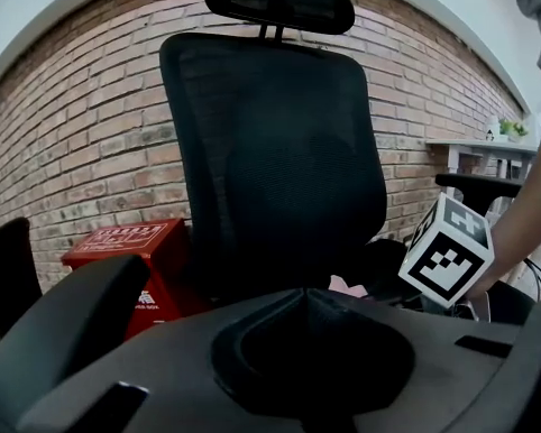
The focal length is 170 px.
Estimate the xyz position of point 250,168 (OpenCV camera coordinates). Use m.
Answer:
(-0.037, -0.085, 0.301)

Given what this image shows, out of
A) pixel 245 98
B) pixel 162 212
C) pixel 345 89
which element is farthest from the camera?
pixel 162 212

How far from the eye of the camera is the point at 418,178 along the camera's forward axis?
56.0 cm

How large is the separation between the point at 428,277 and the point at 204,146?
1.216 feet

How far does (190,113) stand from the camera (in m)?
0.278

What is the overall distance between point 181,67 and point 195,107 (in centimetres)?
10.4

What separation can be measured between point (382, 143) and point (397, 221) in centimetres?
35.4

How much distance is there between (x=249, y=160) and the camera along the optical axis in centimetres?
30.0

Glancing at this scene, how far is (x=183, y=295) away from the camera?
1.441 ft

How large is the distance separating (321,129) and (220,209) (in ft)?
0.883

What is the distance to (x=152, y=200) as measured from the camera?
49.8cm

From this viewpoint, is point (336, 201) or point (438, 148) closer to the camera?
point (336, 201)

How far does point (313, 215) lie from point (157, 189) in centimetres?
46.9

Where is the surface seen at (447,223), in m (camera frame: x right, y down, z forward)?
(0.163, 0.010, 0.107)

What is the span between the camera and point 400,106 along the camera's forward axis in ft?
1.512

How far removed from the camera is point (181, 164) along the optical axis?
476 millimetres

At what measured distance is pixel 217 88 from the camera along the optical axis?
0.954ft

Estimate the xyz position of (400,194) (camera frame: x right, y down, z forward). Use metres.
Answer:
(0.535, -0.087, 0.573)

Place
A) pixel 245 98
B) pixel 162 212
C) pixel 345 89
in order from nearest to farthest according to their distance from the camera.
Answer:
pixel 245 98
pixel 345 89
pixel 162 212

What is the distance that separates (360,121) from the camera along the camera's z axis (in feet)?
1.182

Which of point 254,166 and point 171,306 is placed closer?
point 254,166

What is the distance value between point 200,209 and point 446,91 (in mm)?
1163
